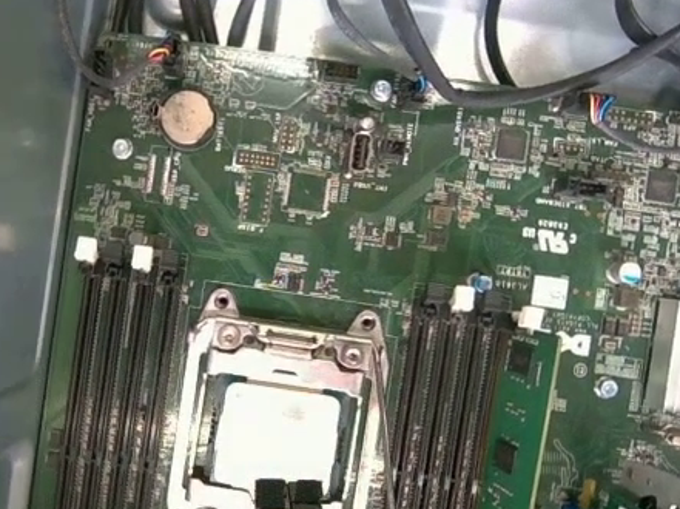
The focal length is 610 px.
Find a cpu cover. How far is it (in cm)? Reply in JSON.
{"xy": [290, 341], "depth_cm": 22.7}
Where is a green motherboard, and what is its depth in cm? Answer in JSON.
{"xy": [272, 202], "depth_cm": 23.3}
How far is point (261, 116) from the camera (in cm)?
23.3
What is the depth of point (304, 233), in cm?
23.3
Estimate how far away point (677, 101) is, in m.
0.24
